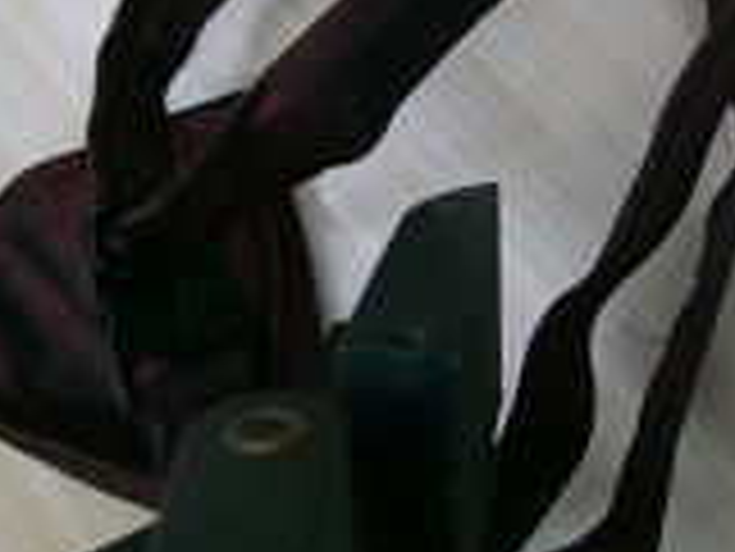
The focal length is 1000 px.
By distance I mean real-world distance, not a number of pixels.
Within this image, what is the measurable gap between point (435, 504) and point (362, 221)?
0.245 feet

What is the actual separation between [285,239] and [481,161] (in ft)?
0.10

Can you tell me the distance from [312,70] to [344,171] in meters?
0.04

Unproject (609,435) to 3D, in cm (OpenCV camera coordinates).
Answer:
(3.3, 2.2, 13.2)

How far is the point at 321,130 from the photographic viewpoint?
0.361 feet

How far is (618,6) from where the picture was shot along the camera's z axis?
128mm

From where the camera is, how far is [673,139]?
12.2 centimetres

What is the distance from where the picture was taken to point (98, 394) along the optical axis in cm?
14.1

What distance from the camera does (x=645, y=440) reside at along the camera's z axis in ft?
0.42

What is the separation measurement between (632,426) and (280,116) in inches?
2.44

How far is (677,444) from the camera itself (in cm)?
12.8

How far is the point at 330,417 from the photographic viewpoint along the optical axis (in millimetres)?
74

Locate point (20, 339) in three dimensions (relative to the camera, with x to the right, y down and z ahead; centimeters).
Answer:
(-4.4, 0.8, 14.3)

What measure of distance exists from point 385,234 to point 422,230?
53 millimetres

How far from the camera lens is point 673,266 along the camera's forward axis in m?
0.13

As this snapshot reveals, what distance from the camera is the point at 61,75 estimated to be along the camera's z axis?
16.3cm

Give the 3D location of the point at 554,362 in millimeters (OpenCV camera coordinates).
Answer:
(25, 11, 129)
